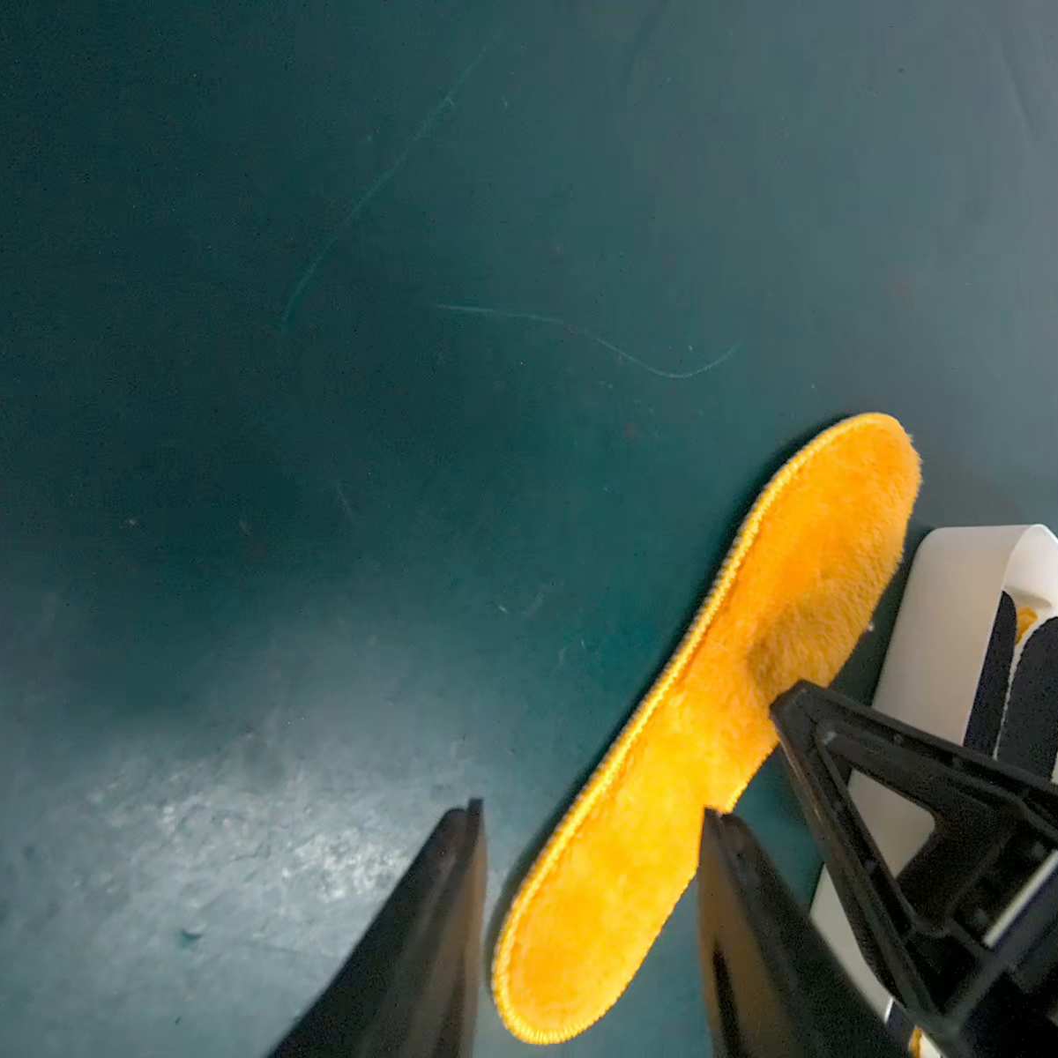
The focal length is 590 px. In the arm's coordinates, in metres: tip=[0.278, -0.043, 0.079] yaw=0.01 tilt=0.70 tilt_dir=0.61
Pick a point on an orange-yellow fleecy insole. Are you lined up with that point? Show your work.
Orange-yellow fleecy insole: pixel (820, 541)
Where the gripper would land if lowered vertically: (447, 704)
Gap right in the image ≈ 0.144 m
Gap up in the image ≈ 0.028 m
Image right, in the arm's axes = (cos(yaw), sin(yaw)) = (cos(0.01), sin(0.01)) = (1.000, 0.010)
Image up, in the arm's axes = (-sin(yaw), cos(yaw)) = (-0.010, 1.000)
Move = gap right × image right + gap up × image up = 0.144 × (1.000, 0.010) + 0.028 × (-0.010, 1.000) = (0.144, 0.029) m
New position = tip + move = (0.278, -0.043) + (0.144, 0.029) = (0.422, -0.014) m
Distance to move = √(0.144² + 0.029²) = 0.147 m
Lined up (within 0.02 m)? 0.147 ≥ 0.02, so no
